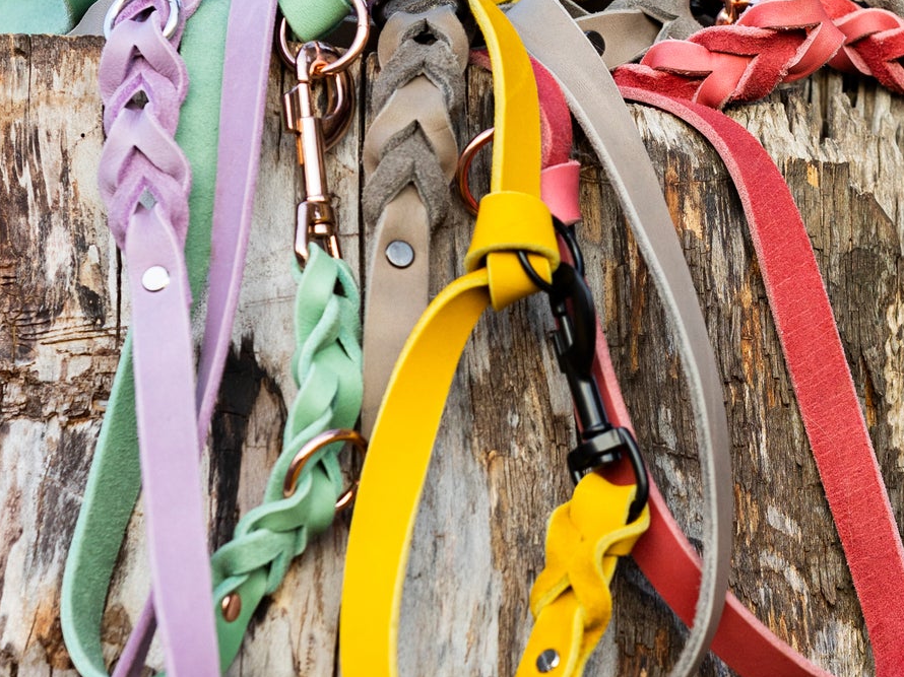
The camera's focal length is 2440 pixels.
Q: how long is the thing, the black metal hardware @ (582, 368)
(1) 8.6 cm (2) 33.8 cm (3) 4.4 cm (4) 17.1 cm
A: 1
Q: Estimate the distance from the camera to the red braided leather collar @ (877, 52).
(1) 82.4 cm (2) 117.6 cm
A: 1
